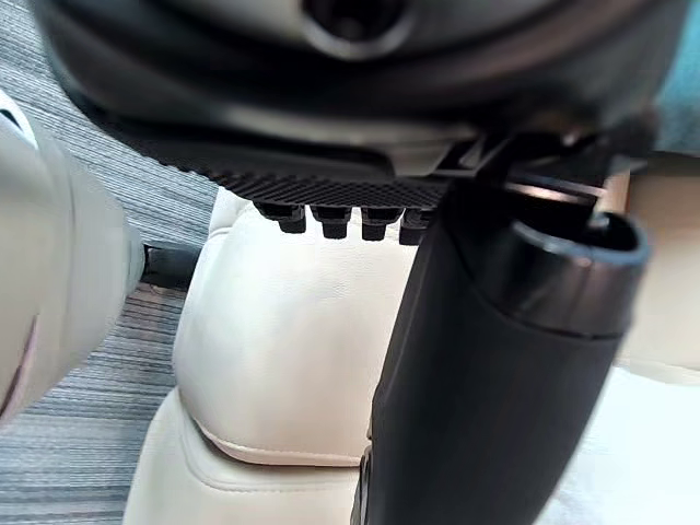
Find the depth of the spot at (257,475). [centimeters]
23.2 centimeters

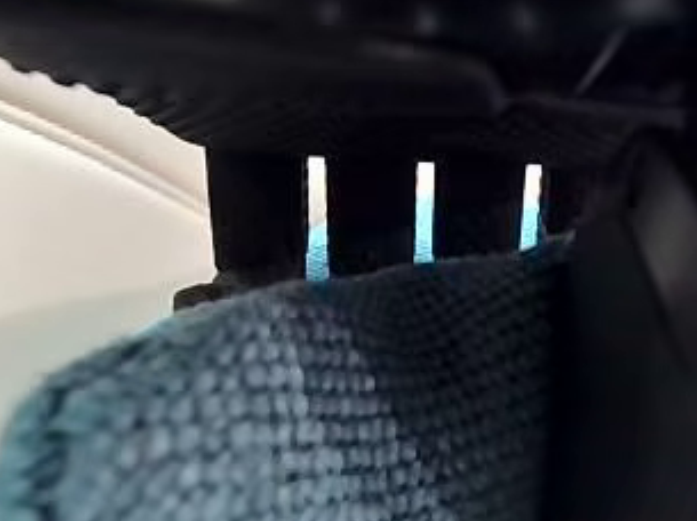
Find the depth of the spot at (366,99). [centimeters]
6.6 centimeters

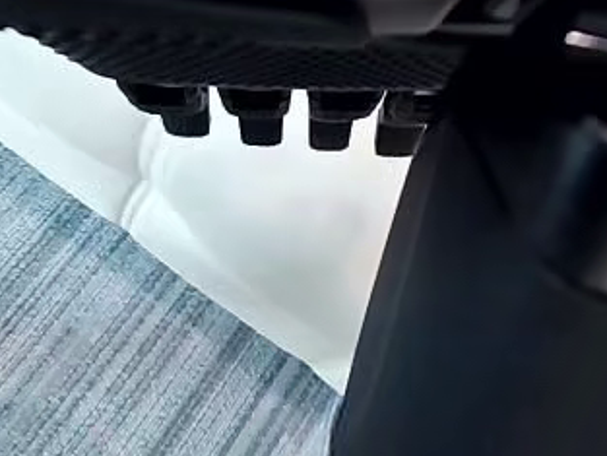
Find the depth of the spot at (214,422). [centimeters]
61.1 centimeters

